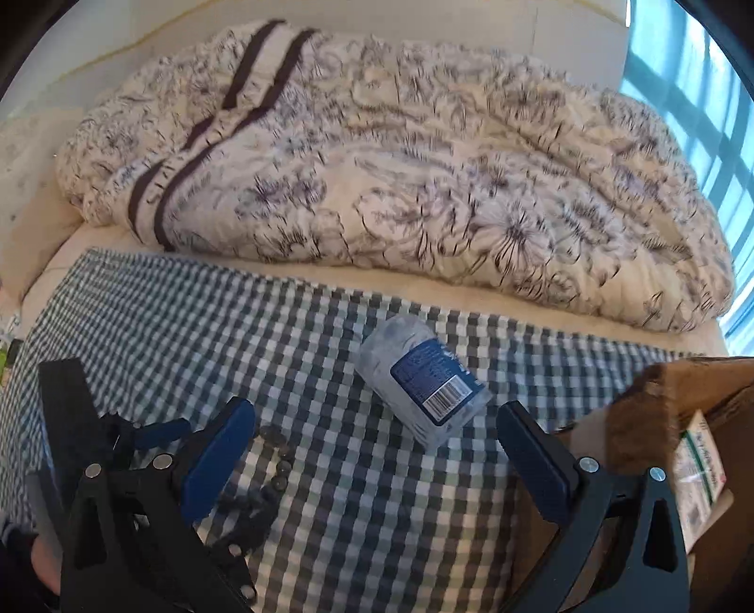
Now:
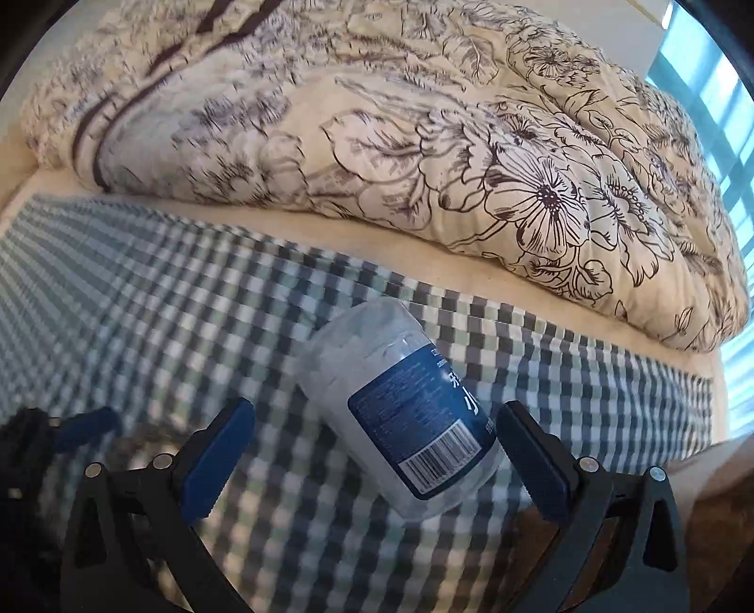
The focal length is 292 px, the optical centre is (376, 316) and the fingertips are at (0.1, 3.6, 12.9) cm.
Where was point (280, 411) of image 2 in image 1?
[343, 398]
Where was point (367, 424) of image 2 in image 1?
[401, 381]
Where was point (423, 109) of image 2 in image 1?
[420, 182]
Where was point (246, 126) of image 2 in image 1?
[296, 204]
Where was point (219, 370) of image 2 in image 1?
[299, 375]
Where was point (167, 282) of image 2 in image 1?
[248, 319]
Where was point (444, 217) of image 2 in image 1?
[443, 260]
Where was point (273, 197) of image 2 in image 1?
[323, 256]
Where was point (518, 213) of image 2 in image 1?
[493, 250]
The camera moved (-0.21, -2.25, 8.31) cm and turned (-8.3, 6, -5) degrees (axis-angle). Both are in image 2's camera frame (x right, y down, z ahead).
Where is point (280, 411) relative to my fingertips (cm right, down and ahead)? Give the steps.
Same point in image 1: (343, 398)
Lens distortion: too large to triangulate
Estimated depth: about 14.2 cm
Right of the camera: about -5.1 cm
Down from the camera: about 5.0 cm
From the fingertips = (right, down, depth) - fingertips = (-5.1, 5.0, 14.2) - (0.1, 3.6, 12.9) = (-5.2, 1.4, 1.3) cm
If I closed now, would that point be between the fingertips? no
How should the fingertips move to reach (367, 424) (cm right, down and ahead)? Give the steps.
Same point in image 1: (401, 381)
Lens distortion: small
Without the rotation = (401, 381) rotated by (8.3, -6, 5) degrees = (366, 338)
Parallax in y = 338 - 424 = -86 px
Pixels from centre = 338 - 316 = 22 px
Depth = (focal length * move down - pixels from centre * move ahead) / parallax = (292 * (-2.25) - 22 * 8.31) / (-86) = (-657 - 182.82) / (-86) = -839.82 / (-86) = 9.8 cm
Right of the camera: about -0.3 cm
Down from the camera: about 3.8 cm
From the fingertips = (right, down, depth) - fingertips = (-0.3, 3.8, 9.8) - (0.1, 3.6, 12.9) = (-0.4, 0.2, -3.1) cm
If I closed now, would that point be between the fingertips? maybe
